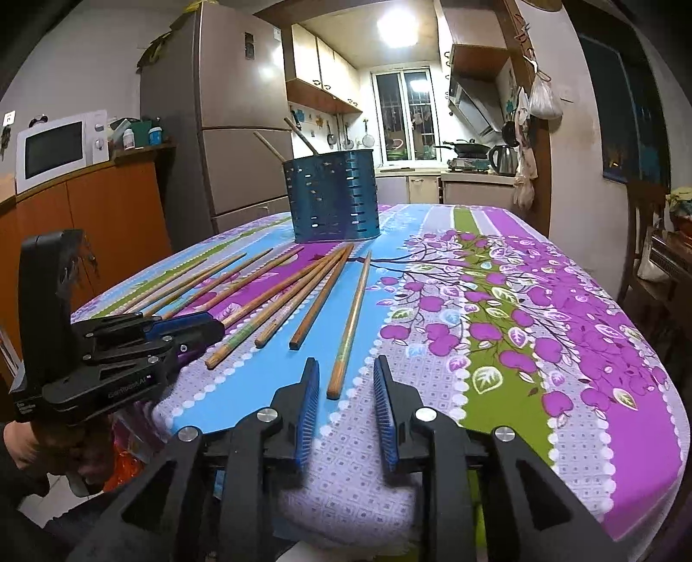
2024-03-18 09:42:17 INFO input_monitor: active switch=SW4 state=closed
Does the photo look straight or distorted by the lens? It looks distorted, with a wide-angle, fisheye-like curve to the scene.
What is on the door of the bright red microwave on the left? The microwave is white, not red, and its door has a dark window.
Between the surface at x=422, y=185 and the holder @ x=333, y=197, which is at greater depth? The surface at x=422, y=185
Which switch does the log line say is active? SW4
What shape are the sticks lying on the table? They are long, thin and straight.
